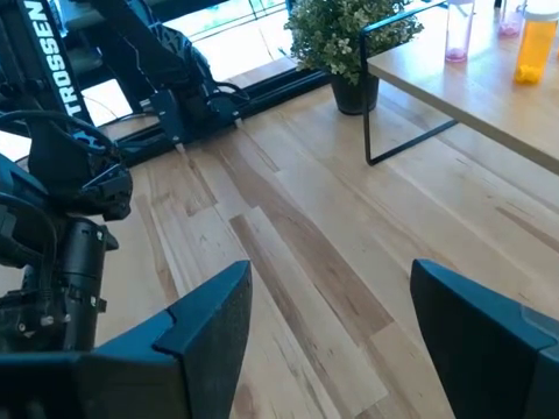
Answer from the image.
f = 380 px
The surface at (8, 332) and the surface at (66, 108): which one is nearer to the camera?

The surface at (8, 332)

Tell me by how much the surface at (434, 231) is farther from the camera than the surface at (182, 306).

33.5 centimetres

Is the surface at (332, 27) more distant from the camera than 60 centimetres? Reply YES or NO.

NO

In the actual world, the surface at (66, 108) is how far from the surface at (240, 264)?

28.5 centimetres

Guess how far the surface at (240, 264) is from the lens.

10.4 centimetres

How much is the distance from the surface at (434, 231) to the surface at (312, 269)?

14.3 centimetres

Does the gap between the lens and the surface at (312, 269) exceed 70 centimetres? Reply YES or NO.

NO

